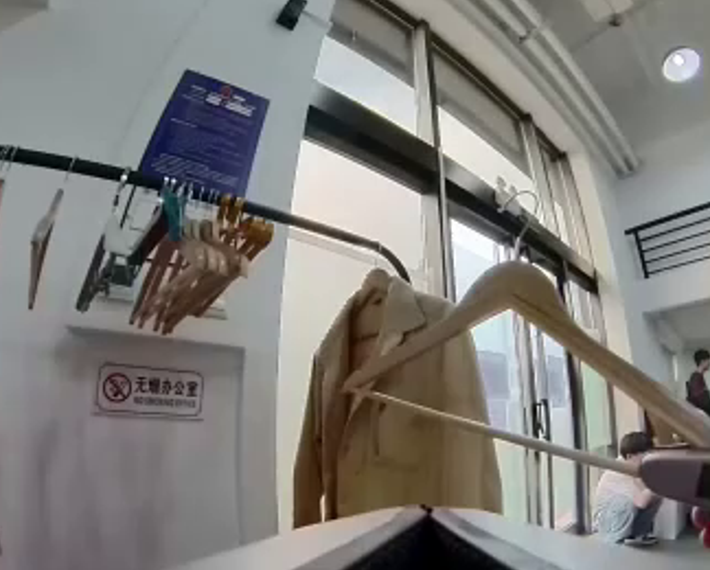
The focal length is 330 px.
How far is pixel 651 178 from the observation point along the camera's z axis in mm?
3683

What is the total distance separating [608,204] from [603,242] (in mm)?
730

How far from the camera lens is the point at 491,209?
2.189m

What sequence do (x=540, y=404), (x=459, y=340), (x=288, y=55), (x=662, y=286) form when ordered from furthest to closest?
(x=662, y=286)
(x=540, y=404)
(x=288, y=55)
(x=459, y=340)

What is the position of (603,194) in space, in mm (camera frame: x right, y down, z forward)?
(3082, -1300, 3493)

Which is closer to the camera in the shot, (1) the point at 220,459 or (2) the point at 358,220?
(1) the point at 220,459

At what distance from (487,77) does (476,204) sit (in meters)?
2.141

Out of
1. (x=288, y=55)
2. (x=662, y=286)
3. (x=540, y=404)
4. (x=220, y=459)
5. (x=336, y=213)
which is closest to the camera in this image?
(x=220, y=459)

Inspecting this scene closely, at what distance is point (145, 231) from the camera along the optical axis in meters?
0.533

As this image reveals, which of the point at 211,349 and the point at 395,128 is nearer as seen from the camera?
the point at 211,349

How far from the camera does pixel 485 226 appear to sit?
223.1cm

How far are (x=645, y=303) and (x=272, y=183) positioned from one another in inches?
180.71

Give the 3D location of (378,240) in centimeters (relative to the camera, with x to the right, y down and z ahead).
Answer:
(11.5, -23.4, 173.0)

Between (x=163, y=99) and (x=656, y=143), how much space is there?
19.661 feet

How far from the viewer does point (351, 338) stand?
775mm

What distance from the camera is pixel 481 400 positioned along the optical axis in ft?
1.492

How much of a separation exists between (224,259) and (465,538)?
37.6 cm

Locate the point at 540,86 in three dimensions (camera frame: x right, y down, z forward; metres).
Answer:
(1.964, -2.354, 3.200)

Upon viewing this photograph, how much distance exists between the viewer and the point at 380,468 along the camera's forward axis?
1.746ft

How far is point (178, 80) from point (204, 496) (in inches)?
47.20

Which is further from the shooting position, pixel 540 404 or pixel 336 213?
pixel 540 404

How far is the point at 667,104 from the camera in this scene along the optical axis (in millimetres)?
3539

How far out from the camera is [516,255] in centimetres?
229.5
